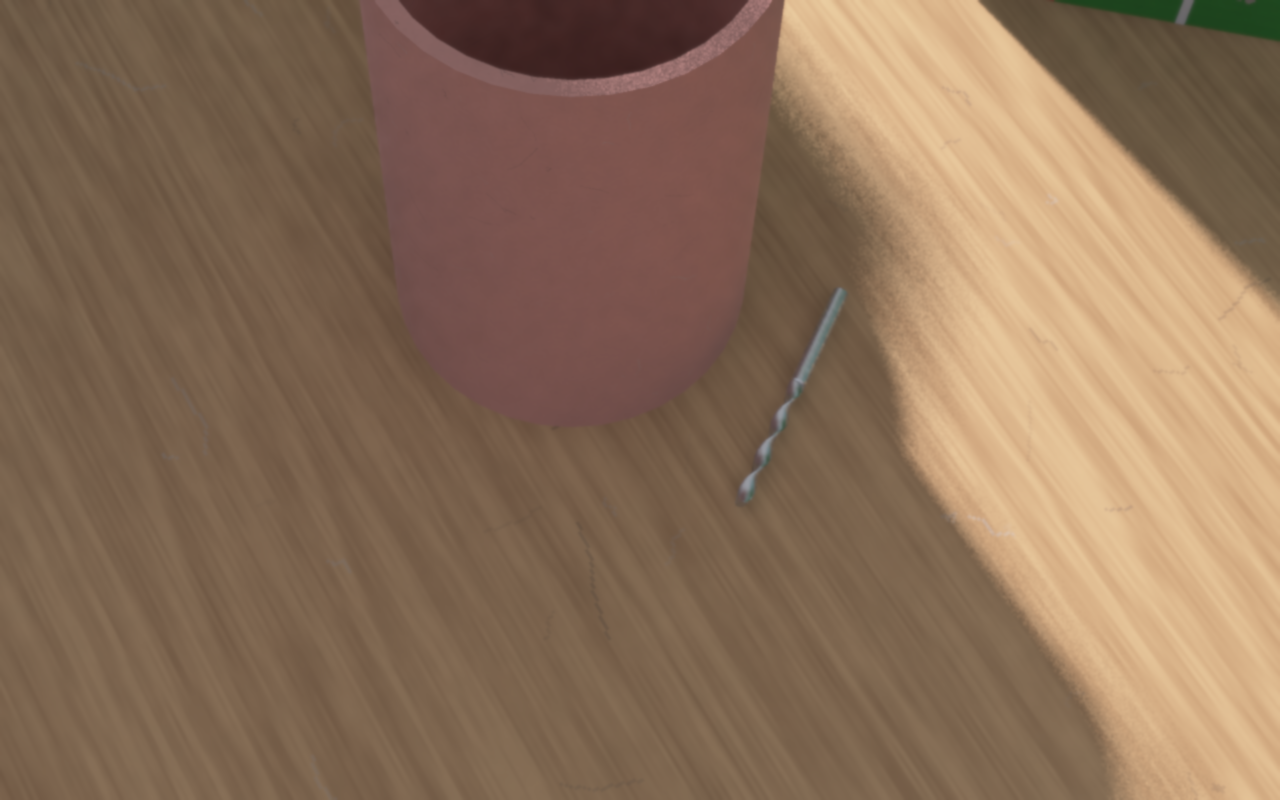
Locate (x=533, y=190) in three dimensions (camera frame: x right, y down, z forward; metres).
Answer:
(-0.016, -0.032, 0.338)

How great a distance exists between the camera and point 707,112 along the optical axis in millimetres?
331

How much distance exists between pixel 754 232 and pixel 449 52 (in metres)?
0.122

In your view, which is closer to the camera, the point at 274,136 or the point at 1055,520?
the point at 1055,520

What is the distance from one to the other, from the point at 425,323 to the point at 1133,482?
0.134m

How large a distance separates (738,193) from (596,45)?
0.059 metres

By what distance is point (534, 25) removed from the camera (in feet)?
1.319

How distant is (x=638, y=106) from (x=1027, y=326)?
0.128 meters

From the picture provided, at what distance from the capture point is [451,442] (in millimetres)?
404

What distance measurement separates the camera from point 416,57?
32.2cm

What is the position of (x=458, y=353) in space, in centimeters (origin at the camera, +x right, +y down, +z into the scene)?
(-3.3, -0.8, 39.5)

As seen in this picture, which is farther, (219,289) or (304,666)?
(219,289)

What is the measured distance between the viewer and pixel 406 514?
0.397 meters

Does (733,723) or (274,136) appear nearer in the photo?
(733,723)

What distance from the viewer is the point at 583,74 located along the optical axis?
1.366 ft

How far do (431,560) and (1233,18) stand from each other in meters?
0.201

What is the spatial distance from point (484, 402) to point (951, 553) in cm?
9.0

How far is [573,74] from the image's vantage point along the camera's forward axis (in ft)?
1.367

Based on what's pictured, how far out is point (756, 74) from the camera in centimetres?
33.7

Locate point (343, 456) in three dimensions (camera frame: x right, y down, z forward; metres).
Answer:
(-0.055, 0.010, 0.402)

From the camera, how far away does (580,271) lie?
358 mm
